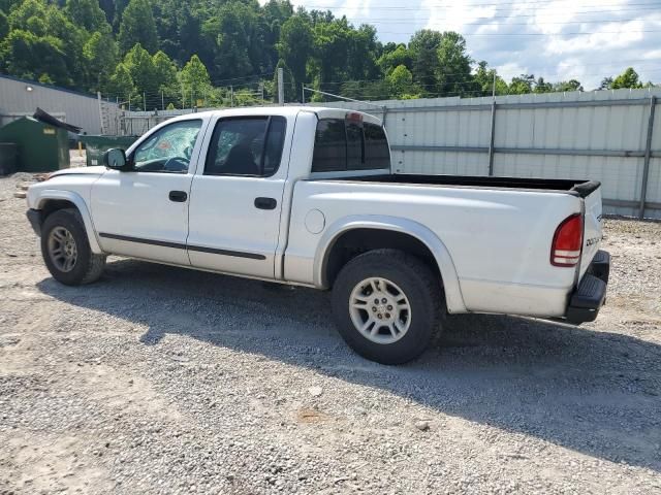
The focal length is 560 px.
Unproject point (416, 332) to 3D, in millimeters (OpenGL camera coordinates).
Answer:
(597, -590, -3887)

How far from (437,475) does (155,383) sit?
6.48 ft

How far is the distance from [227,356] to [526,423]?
214cm

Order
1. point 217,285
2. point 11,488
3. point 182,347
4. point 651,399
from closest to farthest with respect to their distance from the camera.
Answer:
point 11,488, point 651,399, point 182,347, point 217,285

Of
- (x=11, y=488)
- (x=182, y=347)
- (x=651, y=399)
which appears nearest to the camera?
(x=11, y=488)

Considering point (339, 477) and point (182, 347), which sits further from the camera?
point (182, 347)

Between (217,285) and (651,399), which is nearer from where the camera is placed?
(651,399)

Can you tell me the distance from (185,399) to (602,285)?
283 cm

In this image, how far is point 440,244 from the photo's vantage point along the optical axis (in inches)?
147

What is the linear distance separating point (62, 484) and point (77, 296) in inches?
126

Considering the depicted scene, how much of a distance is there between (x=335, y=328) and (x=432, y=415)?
5.37 feet

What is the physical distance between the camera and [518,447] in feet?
10.1

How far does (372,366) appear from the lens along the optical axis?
407 cm

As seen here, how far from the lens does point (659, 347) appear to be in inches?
180

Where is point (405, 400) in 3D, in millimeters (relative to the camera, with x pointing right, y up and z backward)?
(477, -977, -3576)

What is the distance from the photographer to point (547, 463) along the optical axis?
291 centimetres

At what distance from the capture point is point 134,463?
2869 mm

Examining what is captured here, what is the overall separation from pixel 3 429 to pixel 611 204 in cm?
1151

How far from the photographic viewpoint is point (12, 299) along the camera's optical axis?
5.51m

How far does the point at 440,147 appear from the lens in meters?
13.5

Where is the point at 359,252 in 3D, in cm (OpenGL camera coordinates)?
(24, -4, -451)

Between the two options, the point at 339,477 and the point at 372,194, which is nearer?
the point at 339,477

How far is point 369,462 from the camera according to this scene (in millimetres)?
2908
